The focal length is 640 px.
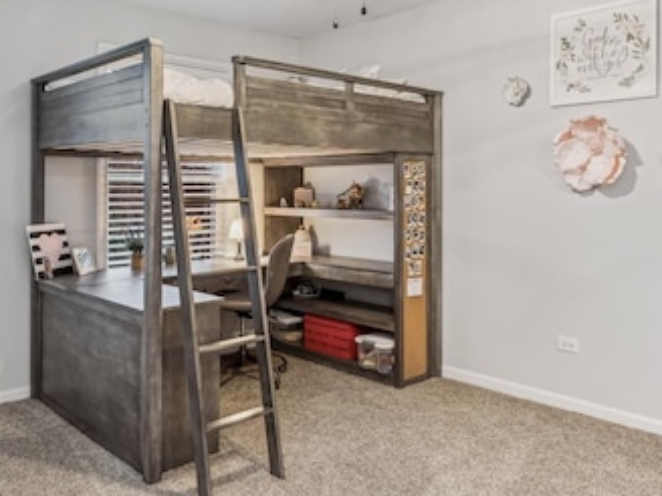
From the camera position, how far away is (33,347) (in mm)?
3991

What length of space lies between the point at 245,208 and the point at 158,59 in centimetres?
78

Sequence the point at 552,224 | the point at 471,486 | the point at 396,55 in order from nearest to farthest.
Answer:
1. the point at 471,486
2. the point at 552,224
3. the point at 396,55

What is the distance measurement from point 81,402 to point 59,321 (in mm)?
513

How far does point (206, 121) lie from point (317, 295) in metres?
2.36

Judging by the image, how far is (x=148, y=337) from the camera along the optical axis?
2.87 metres

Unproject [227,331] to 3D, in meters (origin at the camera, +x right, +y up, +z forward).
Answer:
(-0.72, -0.56, 4.56)

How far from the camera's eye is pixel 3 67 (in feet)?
12.3

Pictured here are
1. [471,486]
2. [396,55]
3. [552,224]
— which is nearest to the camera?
[471,486]

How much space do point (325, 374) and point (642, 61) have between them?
9.12 ft

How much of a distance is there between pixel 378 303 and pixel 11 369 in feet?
7.89

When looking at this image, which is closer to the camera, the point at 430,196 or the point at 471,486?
the point at 471,486

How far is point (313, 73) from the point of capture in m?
3.56

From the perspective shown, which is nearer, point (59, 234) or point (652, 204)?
point (652, 204)

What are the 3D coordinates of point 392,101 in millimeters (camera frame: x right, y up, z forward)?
(393, 938, 3987)

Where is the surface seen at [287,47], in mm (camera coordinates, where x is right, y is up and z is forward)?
(-365, 1699, 5247)

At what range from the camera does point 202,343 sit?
306cm

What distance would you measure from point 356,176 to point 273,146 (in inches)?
53.1

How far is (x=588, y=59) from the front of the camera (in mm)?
3485

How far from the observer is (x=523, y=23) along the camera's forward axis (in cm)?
376

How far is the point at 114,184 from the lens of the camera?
4.35 meters

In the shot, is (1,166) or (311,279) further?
(311,279)

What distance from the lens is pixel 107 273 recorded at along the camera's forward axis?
13.3ft
